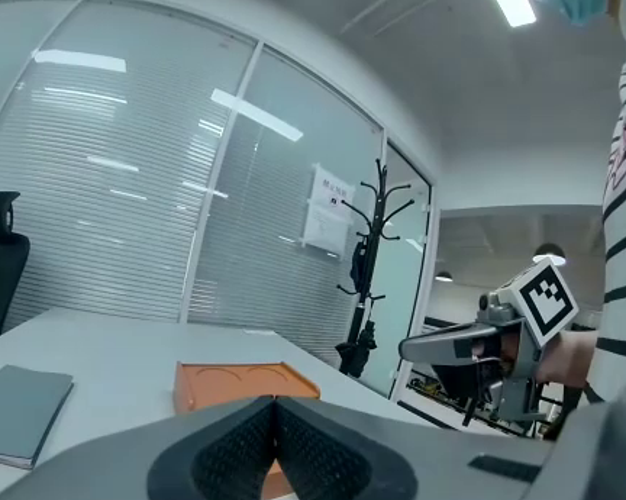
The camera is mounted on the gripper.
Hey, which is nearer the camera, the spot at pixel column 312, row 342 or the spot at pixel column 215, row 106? the spot at pixel column 215, row 106
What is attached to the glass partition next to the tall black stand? White sheets of paper with printing on them are attached to the glass partition.
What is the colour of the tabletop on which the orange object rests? The tabletop is white.
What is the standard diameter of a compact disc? A standard compact disc is 12 centimetres in diameter.
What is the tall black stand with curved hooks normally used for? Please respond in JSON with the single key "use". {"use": "hanging coats and bags"}
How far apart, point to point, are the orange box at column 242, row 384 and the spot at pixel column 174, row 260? ~0.705 m
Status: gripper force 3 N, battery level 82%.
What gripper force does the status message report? The reported gripper force is 3 N.
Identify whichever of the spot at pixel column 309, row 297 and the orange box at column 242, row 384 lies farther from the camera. the spot at pixel column 309, row 297
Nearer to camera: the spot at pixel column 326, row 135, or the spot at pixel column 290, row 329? the spot at pixel column 290, row 329
